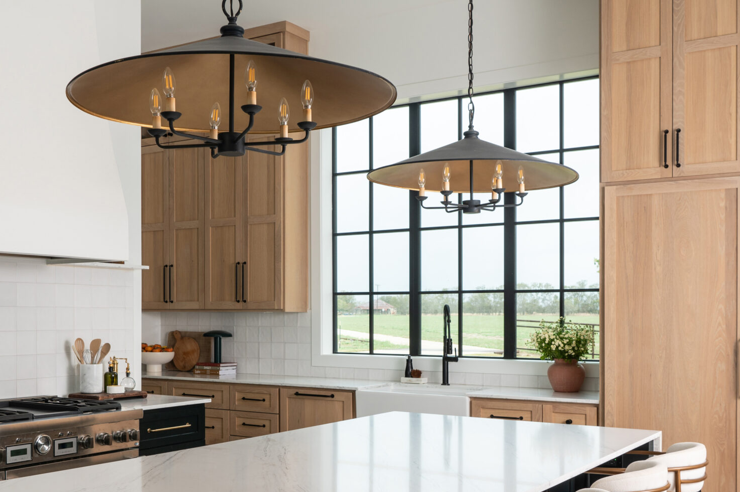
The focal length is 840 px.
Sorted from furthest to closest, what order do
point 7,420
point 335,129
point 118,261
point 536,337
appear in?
point 335,129
point 536,337
point 118,261
point 7,420

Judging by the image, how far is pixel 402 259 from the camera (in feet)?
19.9

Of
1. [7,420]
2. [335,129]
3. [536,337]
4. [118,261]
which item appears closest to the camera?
[7,420]

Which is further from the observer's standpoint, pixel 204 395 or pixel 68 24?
pixel 204 395

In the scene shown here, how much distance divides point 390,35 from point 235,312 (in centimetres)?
241

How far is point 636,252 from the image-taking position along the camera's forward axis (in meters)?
4.51

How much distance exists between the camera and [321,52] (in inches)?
247

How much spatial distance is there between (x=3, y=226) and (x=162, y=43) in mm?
3284

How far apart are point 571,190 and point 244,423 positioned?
8.86ft

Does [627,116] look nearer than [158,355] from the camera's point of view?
Yes

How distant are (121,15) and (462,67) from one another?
87.7 inches

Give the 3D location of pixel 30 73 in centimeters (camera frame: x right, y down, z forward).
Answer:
(-154, -78, 379)

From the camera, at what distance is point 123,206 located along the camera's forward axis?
167 inches

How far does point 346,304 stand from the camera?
628 centimetres

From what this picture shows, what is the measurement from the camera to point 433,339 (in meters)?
5.92

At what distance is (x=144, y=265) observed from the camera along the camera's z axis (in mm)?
6006

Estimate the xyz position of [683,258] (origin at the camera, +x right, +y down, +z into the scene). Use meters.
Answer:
(1.60, 0.07, 4.40)

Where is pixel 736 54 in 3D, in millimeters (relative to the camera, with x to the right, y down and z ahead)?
(1818, -942, 4378)

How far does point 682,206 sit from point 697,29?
0.90 m

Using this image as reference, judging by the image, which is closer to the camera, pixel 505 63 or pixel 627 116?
pixel 627 116

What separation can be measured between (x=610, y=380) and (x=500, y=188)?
1899mm

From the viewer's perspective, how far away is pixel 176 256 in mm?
6531

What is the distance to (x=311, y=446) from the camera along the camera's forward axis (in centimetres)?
284
